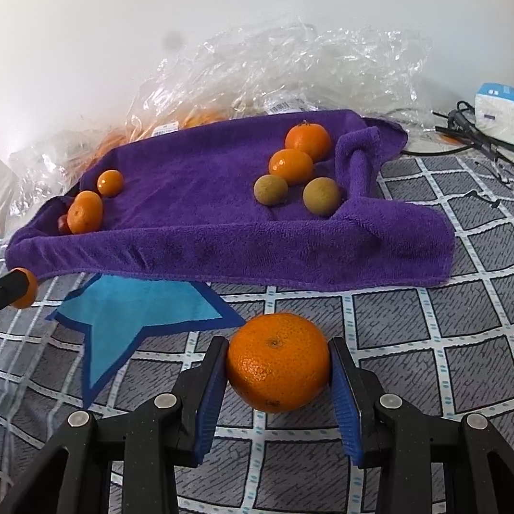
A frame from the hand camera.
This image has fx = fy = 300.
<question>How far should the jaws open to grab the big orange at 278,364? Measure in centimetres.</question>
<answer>My estimate is 3.8 cm.</answer>
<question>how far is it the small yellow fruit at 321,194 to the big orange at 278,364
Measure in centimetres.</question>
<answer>I get 12.7 cm.</answer>
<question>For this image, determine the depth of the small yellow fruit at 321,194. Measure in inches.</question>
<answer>7.5 in.</answer>
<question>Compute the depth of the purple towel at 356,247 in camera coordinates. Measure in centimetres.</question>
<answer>About 14.8 cm from the camera.</answer>
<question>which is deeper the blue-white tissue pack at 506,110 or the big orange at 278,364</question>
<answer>Looks like the blue-white tissue pack.</answer>
